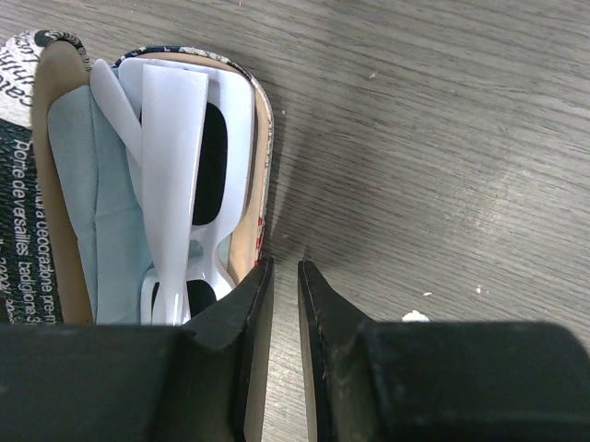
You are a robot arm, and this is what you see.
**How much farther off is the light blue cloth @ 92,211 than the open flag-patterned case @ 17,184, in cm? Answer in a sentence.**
My estimate is 3.6 centimetres.

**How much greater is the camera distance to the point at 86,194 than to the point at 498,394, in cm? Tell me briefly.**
Something like 7.4 centimetres.

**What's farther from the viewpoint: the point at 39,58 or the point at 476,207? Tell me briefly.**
Farther: the point at 476,207

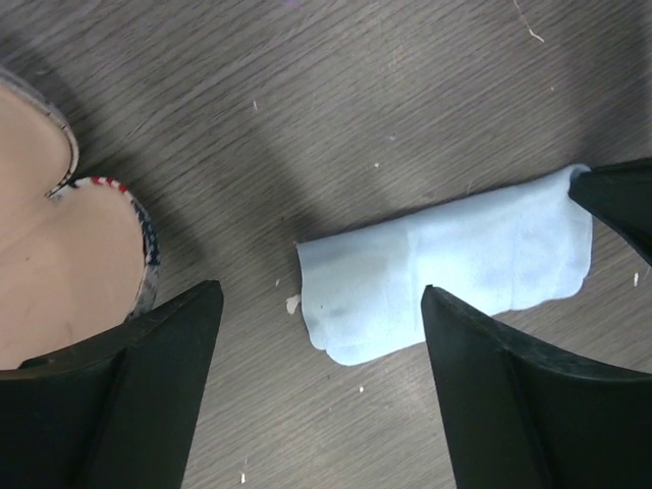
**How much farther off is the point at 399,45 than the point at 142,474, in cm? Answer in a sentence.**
My estimate is 5.5 centimetres.

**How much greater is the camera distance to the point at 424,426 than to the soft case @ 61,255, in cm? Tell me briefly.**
Something like 8.3 centimetres.

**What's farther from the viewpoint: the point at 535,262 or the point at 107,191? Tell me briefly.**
Farther: the point at 535,262

